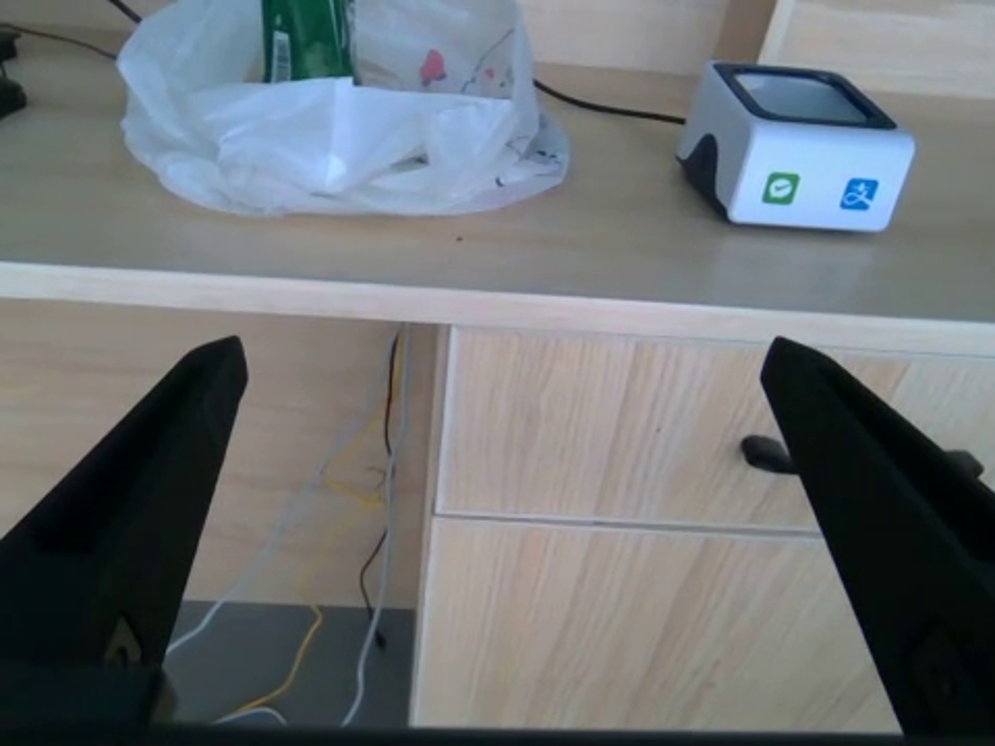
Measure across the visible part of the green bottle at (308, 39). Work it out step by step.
True size ≈ 5.6 cm
Endpoints: (264, 41), (351, 39)
Size in pixels = √((351 − 264)² + (41 − 39)²) = 87 px
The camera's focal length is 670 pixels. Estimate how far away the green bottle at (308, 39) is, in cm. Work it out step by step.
Distance from the camera = focal length × true size / size in pixels = 670 × 5.6 / 87 = 43.1 cm
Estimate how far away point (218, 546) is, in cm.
109.9
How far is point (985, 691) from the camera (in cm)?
7.3
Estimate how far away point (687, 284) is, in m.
0.314
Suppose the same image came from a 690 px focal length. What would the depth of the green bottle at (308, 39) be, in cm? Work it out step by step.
Distance from the camera = focal length × true size / size in pixels = 690 × 5.6 / 87 = 44.4 cm
